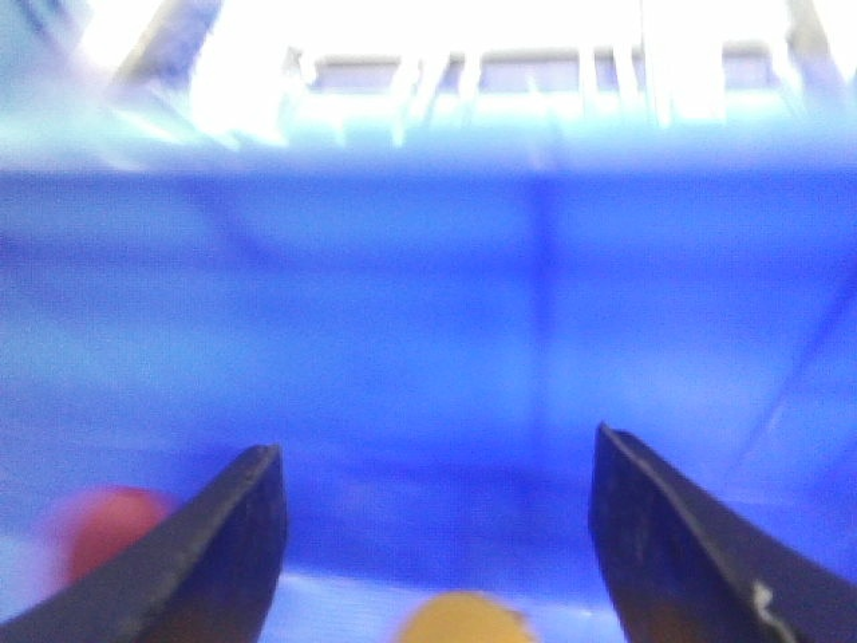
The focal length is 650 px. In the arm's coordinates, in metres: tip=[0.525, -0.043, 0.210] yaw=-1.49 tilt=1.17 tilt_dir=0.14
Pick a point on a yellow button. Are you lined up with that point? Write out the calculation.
Yellow button: at (462, 620)
Where the gripper would land, going straight down: (476, 629)
Offset right in the image ≈ -0.003 m
Offset up in the image ≈ 0.002 m
Image right, in the arm's axes = (cos(yaw), sin(yaw)) = (cos(-1.49), sin(-1.49)) = (0.081, -0.997)
Image up, in the arm's axes = (-sin(yaw), cos(yaw)) = (0.997, 0.081)
Move = offset right × image right + offset up × image up = -0.003 × (0.081, -0.997) + 0.002 × (0.997, 0.081) = (0.002, 0.003) m
Target = tip + move = (0.525, -0.043) + (0.002, 0.003) = (0.527, -0.040) m
Distance to move = √(0.002² + 0.003²) = 0.004 m
Lined up (within 0.02 m)? 0.004 < 0.02, so yes
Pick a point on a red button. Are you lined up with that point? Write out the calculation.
Red button: at (101, 529)
Where the gripper would land, going straight down: (476, 629)
Offset right in the image ≈ -0.106 m
Offset up in the image ≈ 0.035 m
Image right, in the arm's axes = (cos(yaw), sin(yaw)) = (cos(-1.49), sin(-1.49)) = (0.081, -0.997)
Image up, in the arm's axes = (-sin(yaw), cos(yaw)) = (0.997, 0.081)
Move = offset right × image right + offset up × image up = -0.106 × (0.081, -0.997) + 0.035 × (0.997, 0.081) = (0.026, 0.109) m
Target = tip + move = (0.525, -0.043) + (0.026, 0.109) = (0.551, 0.066) m
Distance to move = √(0.026² + 0.109²) = 0.112 m
Lined up (within 0.02 m)? 0.112 ≥ 0.02, so no
